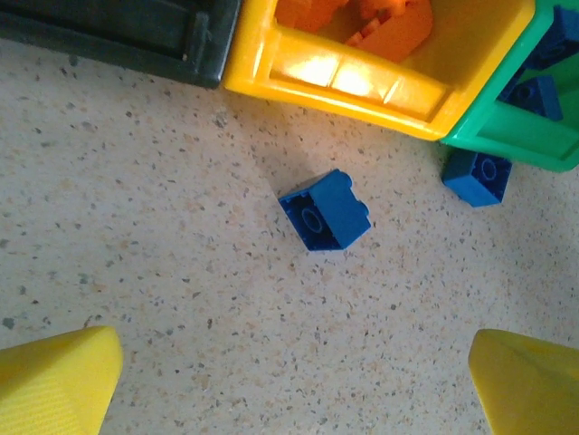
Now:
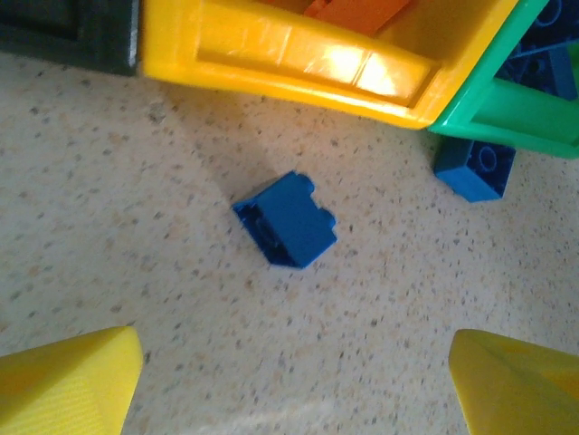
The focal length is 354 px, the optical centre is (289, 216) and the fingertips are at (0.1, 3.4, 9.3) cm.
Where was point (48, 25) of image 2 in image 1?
[163, 49]
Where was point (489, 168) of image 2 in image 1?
[490, 177]
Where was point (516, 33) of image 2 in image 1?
[514, 65]
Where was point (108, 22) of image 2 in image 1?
[209, 47]
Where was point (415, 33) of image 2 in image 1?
[431, 62]
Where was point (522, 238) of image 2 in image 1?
[518, 241]
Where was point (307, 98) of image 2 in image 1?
[346, 111]
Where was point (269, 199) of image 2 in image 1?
[318, 190]
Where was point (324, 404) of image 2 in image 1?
[352, 375]
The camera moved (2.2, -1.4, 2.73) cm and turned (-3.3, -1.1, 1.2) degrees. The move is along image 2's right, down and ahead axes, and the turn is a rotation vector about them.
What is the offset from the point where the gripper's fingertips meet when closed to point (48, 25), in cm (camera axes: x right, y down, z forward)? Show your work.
In image 1: (163, 49)
Lens distortion: small
Corrected for the turn = (163, 49) rotated by (3.3, 1.1, -1.2) degrees = (163, 27)
Parallax in x = 163 - 48 = 115 px
Pixels from centre = 163 - 289 = -126 px
Depth = (focal length × move right - pixels from centre × move ahead) / parallax = (354 × 2.2 - (-126) × 2.73) / 115 = (778.8 - (-343.98)) / 115 = 1122.78 / 115 = 9.8 cm
Right of the camera = (x - centre x) × depth / focal length = (48 - 289) × 9.8 / 354 = -6.7 cm
Down from the camera = (y - centre y) × depth / focal length = (25 - 216) × 9.8 / 354 = -5.3 cm
From the fingertips = (right, down, depth) - fingertips = (-6.7, -5.3, 9.8) - (0.1, 3.4, 9.3) = (-6.8, -8.7, 0.5) cm
If I closed now, would that point be between the fingertips? no
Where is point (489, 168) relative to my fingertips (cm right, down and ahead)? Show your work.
In image 1: (490, 177)
Lens distortion: small
Corrected for the turn = (490, 177) rotated by (3.3, 1.1, -1.2) degrees = (500, 151)
Parallax in y = 151 - 168 = -17 px
Pixels from centre = 151 - 216 = -65 px
Depth = (focal length × move down - pixels from centre × move ahead) / parallax = (354 × (-1.4) - (-65) × 2.73) / (-17) = (-495.6 - (-177.45)) / (-17) = -318.15 / (-17) = 18.7 cm
Right of the camera ≈ 10.7 cm
Down from the camera ≈ -2.6 cm
From the fingertips = (right, down, depth) - fingertips = (10.7, -2.6, 18.7) - (0.1, 3.4, 9.3) = (10.6, -6.0, 9.4) cm
If I closed now, would that point be between the fingertips? no
